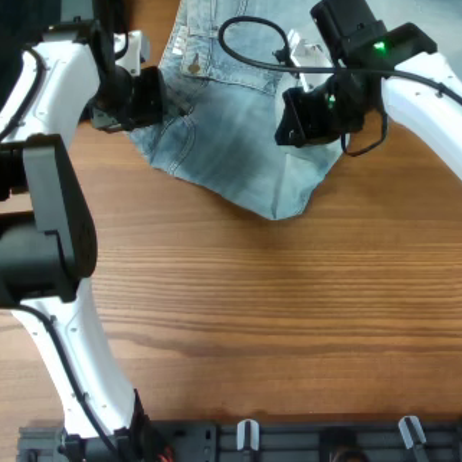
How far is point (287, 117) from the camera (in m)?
0.827
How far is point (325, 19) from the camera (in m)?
0.710
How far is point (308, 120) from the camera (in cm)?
76.7
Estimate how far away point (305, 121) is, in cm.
76.3
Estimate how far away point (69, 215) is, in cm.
52.5
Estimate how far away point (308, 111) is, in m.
0.771
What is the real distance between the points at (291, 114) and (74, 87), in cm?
27.8
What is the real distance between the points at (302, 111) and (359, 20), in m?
0.128
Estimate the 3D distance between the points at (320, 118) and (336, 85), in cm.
4.5
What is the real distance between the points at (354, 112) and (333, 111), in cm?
2.6
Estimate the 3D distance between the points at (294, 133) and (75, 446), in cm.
41.0
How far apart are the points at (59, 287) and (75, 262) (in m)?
0.031
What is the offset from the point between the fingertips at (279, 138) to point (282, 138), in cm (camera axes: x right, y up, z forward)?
0.4, -0.1, -1.2
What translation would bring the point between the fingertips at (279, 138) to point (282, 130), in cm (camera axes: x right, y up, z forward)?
0.5, 0.9, -1.7
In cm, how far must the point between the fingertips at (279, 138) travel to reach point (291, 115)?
4.9
